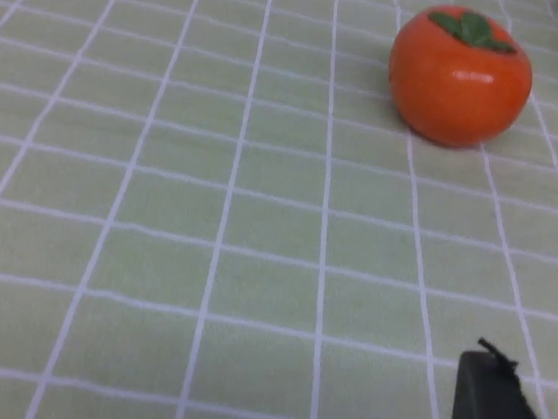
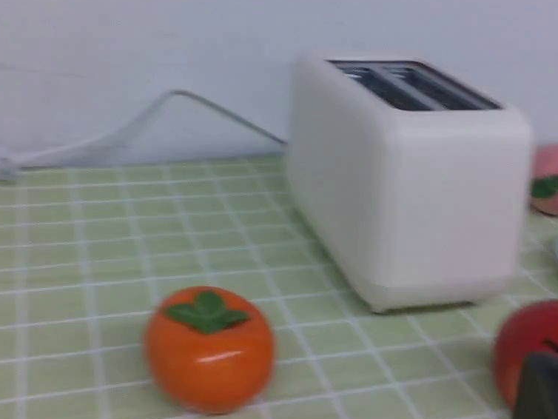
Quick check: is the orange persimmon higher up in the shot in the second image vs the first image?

No.

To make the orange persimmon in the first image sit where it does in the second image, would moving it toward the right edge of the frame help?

No.

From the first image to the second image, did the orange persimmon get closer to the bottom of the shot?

Yes.

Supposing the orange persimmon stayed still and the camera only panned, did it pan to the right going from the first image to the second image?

Yes.

